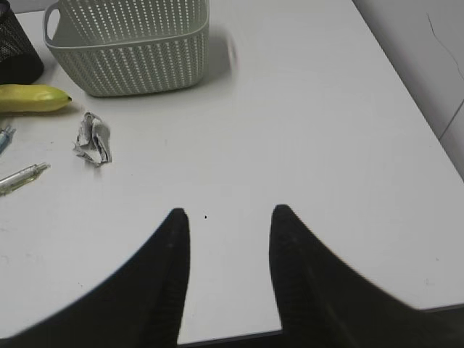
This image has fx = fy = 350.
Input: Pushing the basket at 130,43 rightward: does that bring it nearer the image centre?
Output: yes
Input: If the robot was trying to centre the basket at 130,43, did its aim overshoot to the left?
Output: no
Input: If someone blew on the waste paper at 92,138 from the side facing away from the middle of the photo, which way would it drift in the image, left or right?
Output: right
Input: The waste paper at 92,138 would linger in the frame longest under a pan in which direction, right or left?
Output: left
